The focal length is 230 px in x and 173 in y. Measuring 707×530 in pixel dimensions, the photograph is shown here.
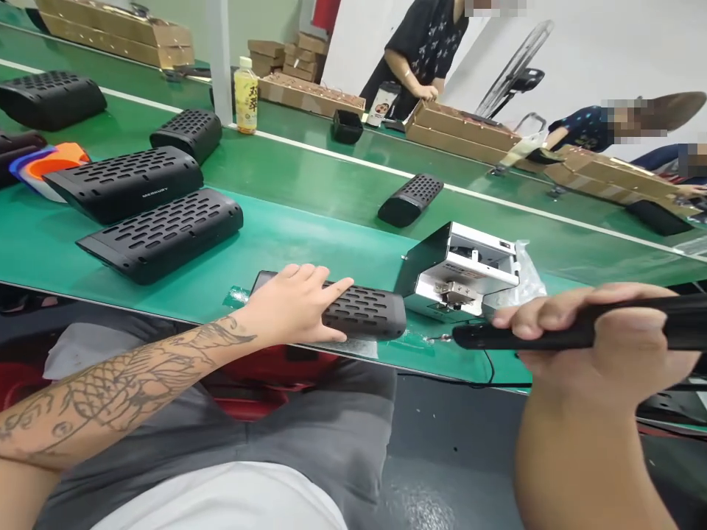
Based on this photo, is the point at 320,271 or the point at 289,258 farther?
the point at 289,258

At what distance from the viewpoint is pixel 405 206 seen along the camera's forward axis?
0.60 metres

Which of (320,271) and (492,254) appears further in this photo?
(492,254)

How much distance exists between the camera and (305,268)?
0.30 meters

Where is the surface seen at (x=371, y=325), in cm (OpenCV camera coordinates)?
(2.2, 11.1, 32.1)

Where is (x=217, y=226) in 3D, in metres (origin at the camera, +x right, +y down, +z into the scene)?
(-0.227, -0.086, 0.351)

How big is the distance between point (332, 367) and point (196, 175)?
647 mm

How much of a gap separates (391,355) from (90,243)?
489 mm

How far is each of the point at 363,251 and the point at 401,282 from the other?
12.2 centimetres

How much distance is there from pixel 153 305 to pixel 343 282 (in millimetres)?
301

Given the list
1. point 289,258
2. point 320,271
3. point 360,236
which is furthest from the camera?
point 360,236

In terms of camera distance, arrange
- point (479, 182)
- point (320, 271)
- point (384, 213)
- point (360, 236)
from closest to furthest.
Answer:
point (320, 271) < point (360, 236) < point (384, 213) < point (479, 182)

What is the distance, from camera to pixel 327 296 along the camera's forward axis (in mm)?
286

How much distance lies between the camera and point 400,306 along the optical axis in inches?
13.98

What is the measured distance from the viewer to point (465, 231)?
0.45m

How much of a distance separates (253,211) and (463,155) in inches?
43.25

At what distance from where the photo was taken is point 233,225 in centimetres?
39.9

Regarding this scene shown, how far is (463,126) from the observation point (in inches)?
41.40

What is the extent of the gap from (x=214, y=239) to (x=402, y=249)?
0.42 metres

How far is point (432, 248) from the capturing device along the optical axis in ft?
1.94

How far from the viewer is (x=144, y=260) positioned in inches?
10.28

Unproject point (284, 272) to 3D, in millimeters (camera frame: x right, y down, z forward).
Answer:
(-89, 13, 283)
